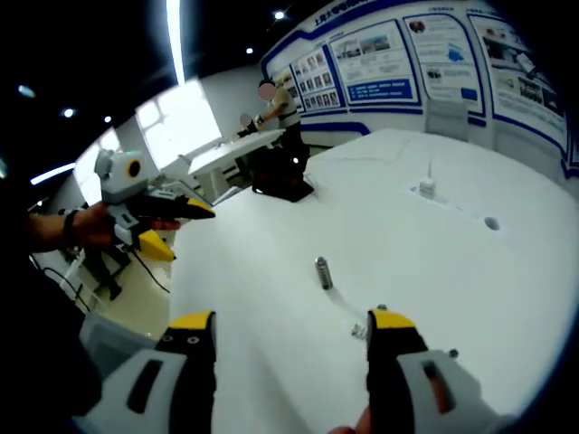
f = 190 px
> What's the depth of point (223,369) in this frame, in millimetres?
188 mm.
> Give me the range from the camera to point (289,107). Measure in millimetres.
2050 mm.
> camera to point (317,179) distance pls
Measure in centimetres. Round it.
56 cm.
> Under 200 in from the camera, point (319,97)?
Yes.
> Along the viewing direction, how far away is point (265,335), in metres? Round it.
0.22 m.
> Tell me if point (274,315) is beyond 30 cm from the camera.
No.
